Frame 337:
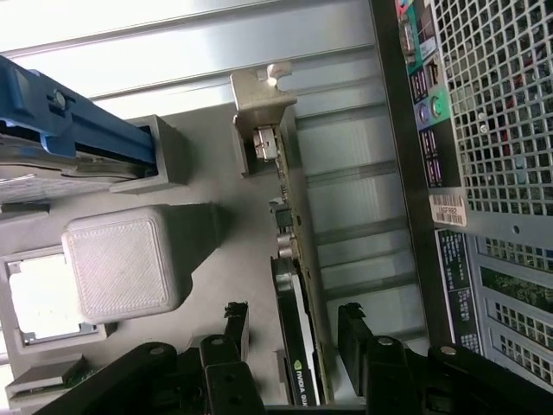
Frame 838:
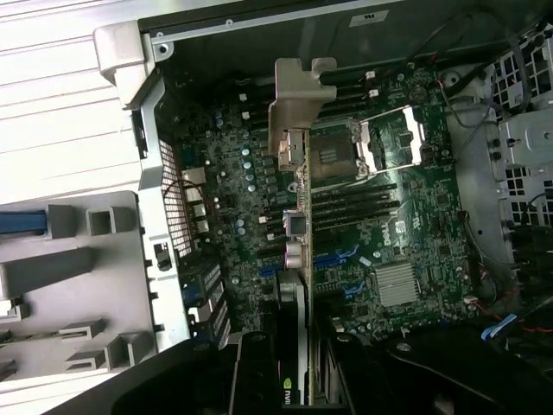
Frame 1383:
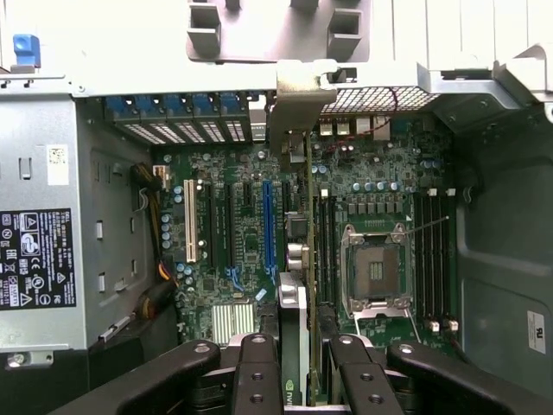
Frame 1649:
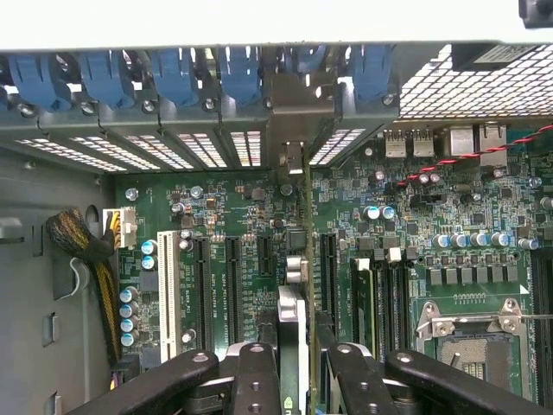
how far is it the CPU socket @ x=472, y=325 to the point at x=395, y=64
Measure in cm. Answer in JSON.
{"result_cm": 18.9}

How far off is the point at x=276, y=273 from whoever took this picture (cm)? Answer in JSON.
{"result_cm": 22.1}

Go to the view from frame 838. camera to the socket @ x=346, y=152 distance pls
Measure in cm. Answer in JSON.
{"result_cm": 38.6}

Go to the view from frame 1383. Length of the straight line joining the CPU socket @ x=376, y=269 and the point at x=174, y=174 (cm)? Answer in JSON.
{"result_cm": 24.0}

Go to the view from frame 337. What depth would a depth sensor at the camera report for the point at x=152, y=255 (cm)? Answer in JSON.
{"result_cm": 8.6}

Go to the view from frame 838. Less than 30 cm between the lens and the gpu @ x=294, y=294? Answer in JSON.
{"result": true}

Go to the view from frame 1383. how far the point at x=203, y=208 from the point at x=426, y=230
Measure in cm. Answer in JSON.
{"result_cm": 24.3}

